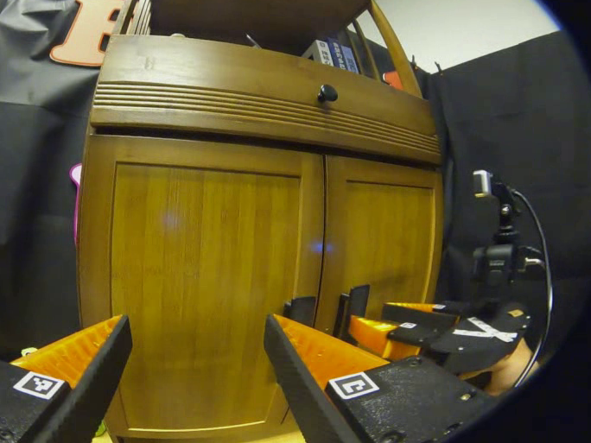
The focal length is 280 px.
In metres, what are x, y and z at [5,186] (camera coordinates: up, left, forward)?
(0.062, 0.557, 0.312)

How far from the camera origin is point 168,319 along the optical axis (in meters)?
0.240

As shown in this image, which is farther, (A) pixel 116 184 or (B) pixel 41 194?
(B) pixel 41 194

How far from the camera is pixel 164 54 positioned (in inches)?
8.87

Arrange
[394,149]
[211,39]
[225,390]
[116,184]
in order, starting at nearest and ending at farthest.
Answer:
[116,184], [225,390], [394,149], [211,39]

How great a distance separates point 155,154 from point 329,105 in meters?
0.224

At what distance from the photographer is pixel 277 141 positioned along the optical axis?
293 mm

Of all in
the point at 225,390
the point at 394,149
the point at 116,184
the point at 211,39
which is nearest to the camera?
the point at 116,184

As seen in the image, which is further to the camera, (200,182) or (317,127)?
(317,127)

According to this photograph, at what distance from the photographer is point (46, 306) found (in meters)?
0.405

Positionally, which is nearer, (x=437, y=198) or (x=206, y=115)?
(x=206, y=115)

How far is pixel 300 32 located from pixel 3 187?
0.905 metres

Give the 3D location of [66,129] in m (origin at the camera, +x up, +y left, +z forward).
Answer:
(0.229, 0.493, 0.419)

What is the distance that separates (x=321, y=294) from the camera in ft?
1.073

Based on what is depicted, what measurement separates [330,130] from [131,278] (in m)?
0.287

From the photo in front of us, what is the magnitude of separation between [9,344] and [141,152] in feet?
2.135

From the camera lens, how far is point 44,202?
1.318 feet

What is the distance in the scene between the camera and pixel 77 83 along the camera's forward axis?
412 millimetres

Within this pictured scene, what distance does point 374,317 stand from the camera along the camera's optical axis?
371 millimetres

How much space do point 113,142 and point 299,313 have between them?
0.268 meters

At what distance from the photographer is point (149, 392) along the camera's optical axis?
23.3 centimetres

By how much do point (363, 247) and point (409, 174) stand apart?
15.3 cm

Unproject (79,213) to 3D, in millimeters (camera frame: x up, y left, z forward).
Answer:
(4, 191, 192)
